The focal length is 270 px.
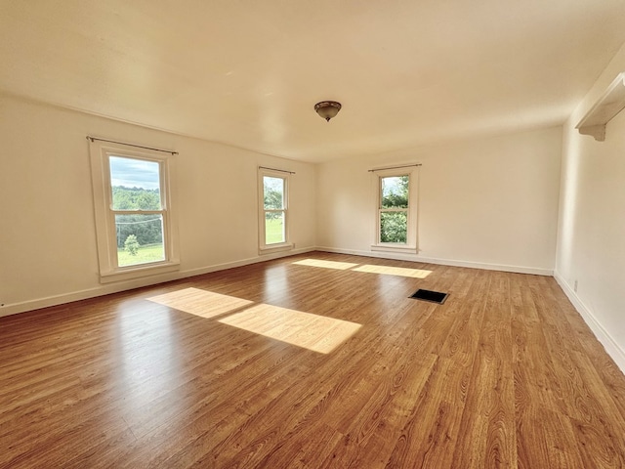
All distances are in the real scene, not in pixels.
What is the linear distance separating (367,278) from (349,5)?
3.54 metres

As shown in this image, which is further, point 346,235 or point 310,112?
point 346,235

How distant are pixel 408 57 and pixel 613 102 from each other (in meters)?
1.50

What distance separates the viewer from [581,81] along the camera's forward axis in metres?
2.70

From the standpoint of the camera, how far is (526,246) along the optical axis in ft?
15.0

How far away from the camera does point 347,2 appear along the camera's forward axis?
1.65 metres

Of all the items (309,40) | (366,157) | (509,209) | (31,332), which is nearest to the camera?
(309,40)

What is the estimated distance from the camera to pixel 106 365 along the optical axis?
1.99 meters

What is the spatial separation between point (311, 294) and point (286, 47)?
108 inches

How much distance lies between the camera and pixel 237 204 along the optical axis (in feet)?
17.5

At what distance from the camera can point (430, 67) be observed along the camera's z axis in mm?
2408

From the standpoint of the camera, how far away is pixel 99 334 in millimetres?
2494

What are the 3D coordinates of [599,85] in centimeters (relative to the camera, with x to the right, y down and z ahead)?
(277, -144, 262)

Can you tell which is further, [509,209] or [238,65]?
[509,209]

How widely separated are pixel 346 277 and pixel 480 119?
306 cm

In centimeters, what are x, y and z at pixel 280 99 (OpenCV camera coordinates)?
(-36, -152, 303)

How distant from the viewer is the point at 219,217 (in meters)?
5.05

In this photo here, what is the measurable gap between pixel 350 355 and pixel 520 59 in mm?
2835

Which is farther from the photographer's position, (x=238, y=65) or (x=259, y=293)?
(x=259, y=293)

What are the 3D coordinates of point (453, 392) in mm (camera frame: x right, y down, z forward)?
(866, 968, 1659)

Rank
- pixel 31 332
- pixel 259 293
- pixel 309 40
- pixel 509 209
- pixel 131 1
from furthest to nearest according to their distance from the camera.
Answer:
pixel 509 209 > pixel 259 293 > pixel 31 332 > pixel 309 40 > pixel 131 1

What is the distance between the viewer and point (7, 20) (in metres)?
1.76

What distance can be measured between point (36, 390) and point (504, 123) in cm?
583
